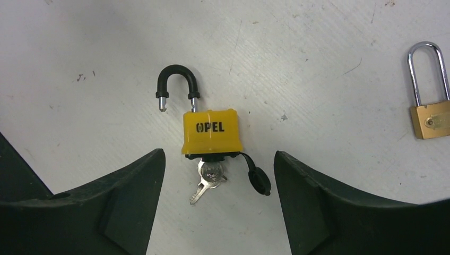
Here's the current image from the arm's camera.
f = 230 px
The distance from the fingertips to the black shackle is 9 centimetres.
Taken left-right from the claw, the yellow lock near (430, 116) is located 16 centimetres to the right.
To be level with the yellow lock near (430, 116), the gripper must still advance 4 centimetres.
